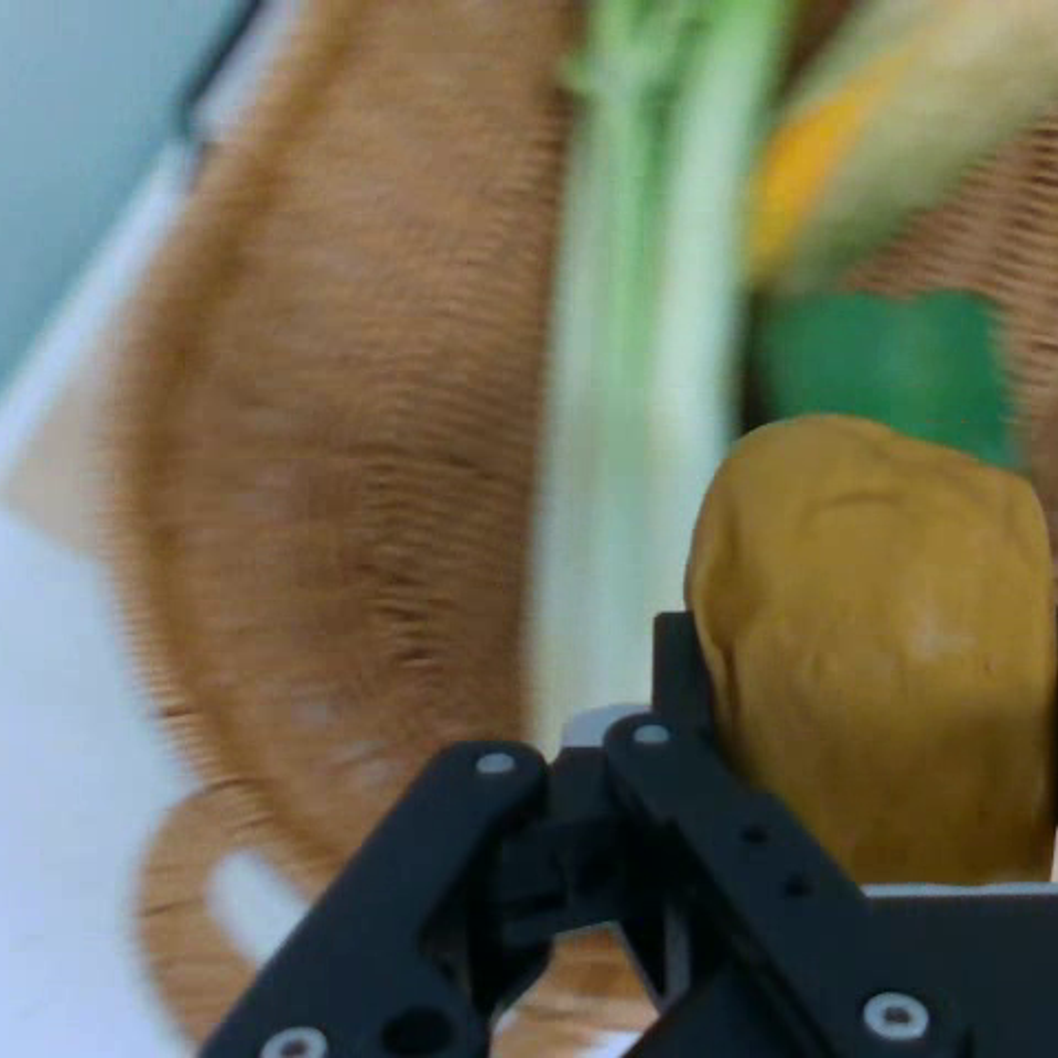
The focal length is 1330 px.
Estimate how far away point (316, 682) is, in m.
0.380
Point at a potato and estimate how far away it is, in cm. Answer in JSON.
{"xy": [871, 583], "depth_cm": 16.2}
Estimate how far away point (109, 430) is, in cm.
37.0
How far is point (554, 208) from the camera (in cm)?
40.9
